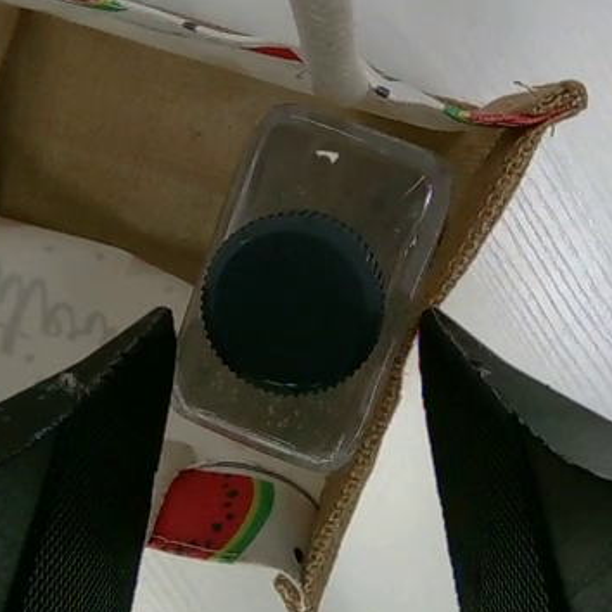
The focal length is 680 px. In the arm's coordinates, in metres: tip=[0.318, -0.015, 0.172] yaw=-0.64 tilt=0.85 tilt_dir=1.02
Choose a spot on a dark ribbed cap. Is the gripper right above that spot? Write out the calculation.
Dark ribbed cap: pixel (293, 303)
Spot straight below the gripper: (294, 317)
Gap right in the picture: about 0.001 m
Gap up in the picture: about 0.005 m
Picture right, in the arm's axes = (cos(yaw), sin(yaw)) = (cos(-0.64), sin(-0.64)) = (0.802, -0.597)
Picture up, in the arm's axes = (-sin(yaw), cos(yaw)) = (0.597, 0.802)
Move = gap right * picture right + gap up * picture up = 0.001 * (0.802, -0.597) + 0.005 * (0.597, 0.802) = (0.004, 0.003) m
New position = tip + move = (0.318, -0.015) + (0.004, 0.003) = (0.322, -0.012) m
Length of the move = sqrt(0.004^2 + 0.003^2) = 0.005 m
Lined up (within 0.02 m)? 0.005 < 0.02, so yes
